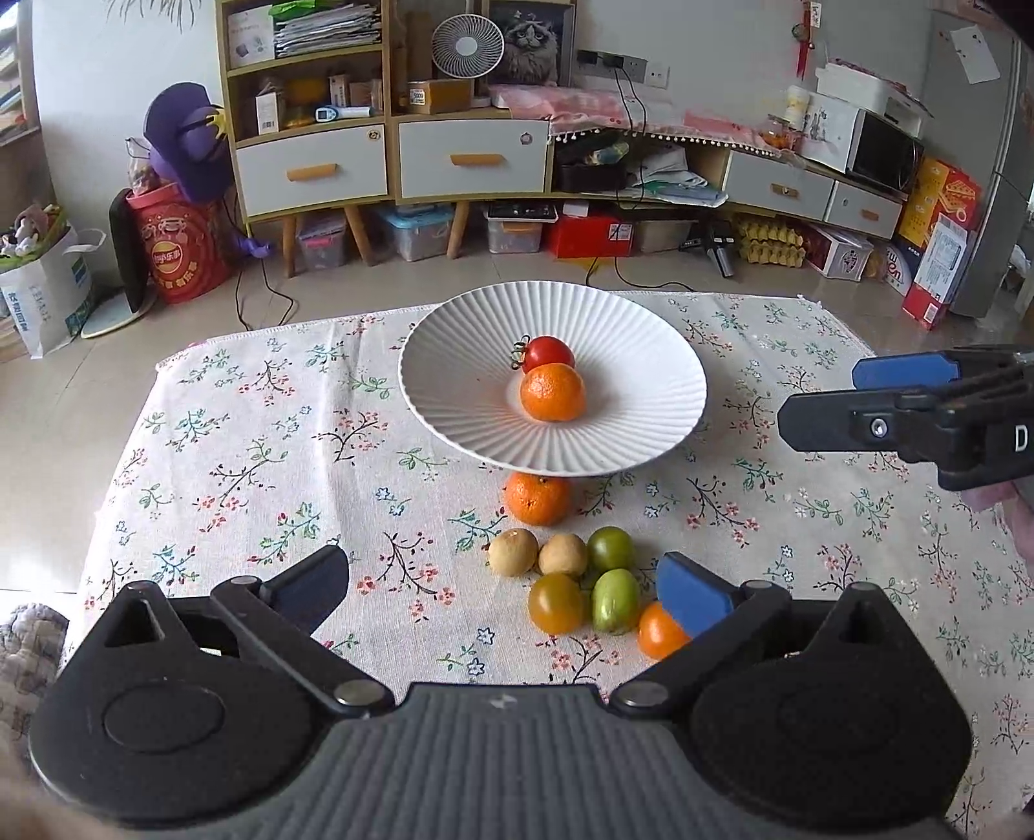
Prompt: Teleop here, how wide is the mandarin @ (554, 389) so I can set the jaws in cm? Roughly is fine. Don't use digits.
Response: four centimetres

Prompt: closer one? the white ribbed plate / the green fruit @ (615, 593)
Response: the green fruit

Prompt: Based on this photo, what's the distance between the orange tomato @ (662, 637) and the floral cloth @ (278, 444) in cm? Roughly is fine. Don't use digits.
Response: twenty-seven centimetres

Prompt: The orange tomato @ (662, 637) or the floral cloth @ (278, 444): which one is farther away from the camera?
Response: the floral cloth

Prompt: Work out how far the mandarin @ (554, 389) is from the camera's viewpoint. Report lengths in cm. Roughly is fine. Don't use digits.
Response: thirty centimetres

